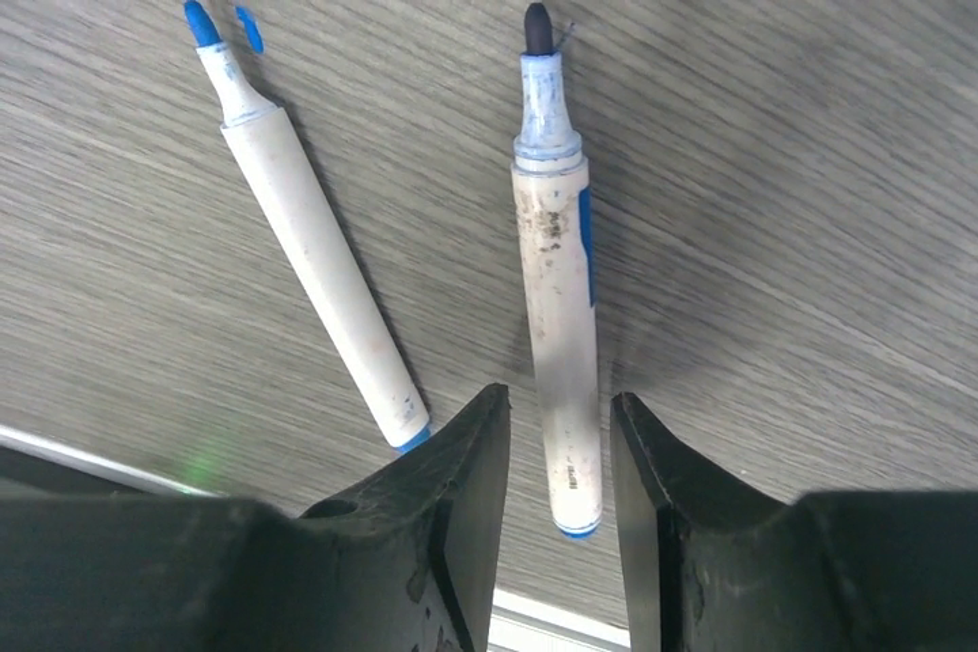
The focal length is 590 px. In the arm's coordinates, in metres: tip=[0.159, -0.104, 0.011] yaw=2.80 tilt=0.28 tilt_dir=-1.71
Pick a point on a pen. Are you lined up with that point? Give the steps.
Pen: pixel (261, 139)
Where the gripper would land: (557, 404)
Gap right in the picture ≈ -0.057 m
Gap up in the picture ≈ 0.067 m
Picture right, in the arm's axes = (cos(yaw), sin(yaw)) = (cos(2.80), sin(2.80)) = (-0.942, 0.335)
Picture up, in the arm's axes = (-sin(yaw), cos(yaw)) = (-0.335, -0.942)
Move = gap right * picture right + gap up * picture up = -0.057 * (-0.942, 0.335) + 0.067 * (-0.335, -0.942) = (0.031, -0.082) m
Target = tip + move = (0.159, -0.104) + (0.031, -0.082) = (0.190, -0.186) m
Distance to move = sqrt(0.031^2 + (-0.082)^2) = 0.088 m
Lined up (within 0.02 m)? 0.088 >= 0.02, so no
